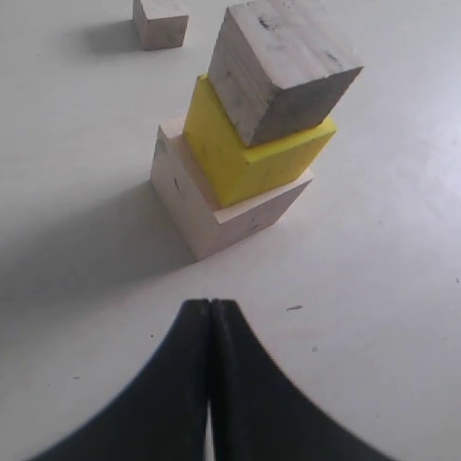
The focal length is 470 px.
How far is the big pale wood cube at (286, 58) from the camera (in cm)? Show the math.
True size ≈ 6.6 cm
Edge pixels: (218, 93), (340, 32)
Size in pixels = sqrt((340 - 218)^2 + (93 - 32)^2) = 136 px
Depth = focal length * true size / size in pixels = 470 * 6.6 / 136 = 22.8 cm
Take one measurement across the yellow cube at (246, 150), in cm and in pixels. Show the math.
True size ≈ 7.9 cm
Edge pixels: (185, 130), (303, 170)
Size in pixels = sqrt((303 - 185)^2 + (170 - 130)^2) = 125 px
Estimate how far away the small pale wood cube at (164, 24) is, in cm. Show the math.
True size ≈ 5.0 cm
Edge pixels: (134, 24), (186, 24)
Size in pixels = 186 - 134 = 52 px
Depth = focal length * true size / size in pixels = 470 * 5.0 / 52 = 45.2 cm
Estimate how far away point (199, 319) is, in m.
0.102
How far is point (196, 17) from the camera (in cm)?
48.0
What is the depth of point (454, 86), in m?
0.501
